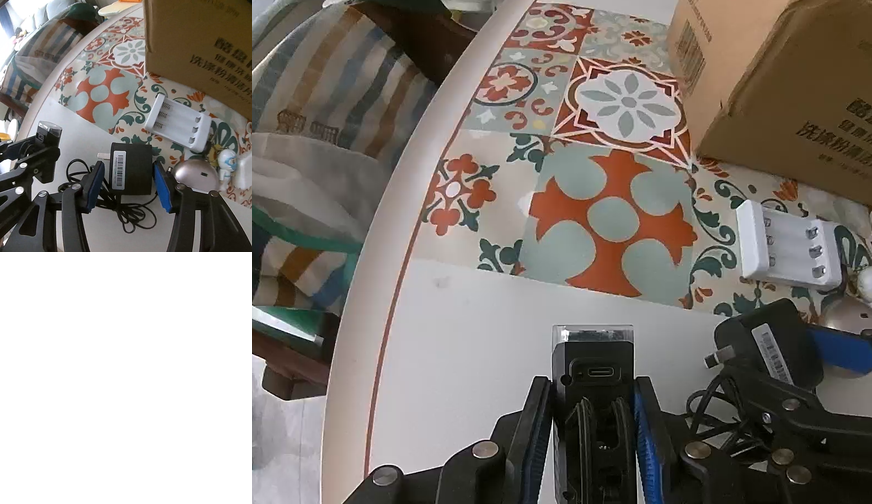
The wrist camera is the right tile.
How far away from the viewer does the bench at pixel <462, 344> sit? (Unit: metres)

0.156 metres

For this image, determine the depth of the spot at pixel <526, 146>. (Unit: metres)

0.202 metres

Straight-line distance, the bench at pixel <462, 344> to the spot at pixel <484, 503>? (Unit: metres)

0.102 metres

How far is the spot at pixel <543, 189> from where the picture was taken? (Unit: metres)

0.190 metres

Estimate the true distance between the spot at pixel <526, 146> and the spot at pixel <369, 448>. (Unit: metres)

0.192 metres

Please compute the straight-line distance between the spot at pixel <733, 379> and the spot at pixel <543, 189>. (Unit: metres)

0.138 metres

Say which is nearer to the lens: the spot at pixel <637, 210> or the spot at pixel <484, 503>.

the spot at pixel <484, 503>

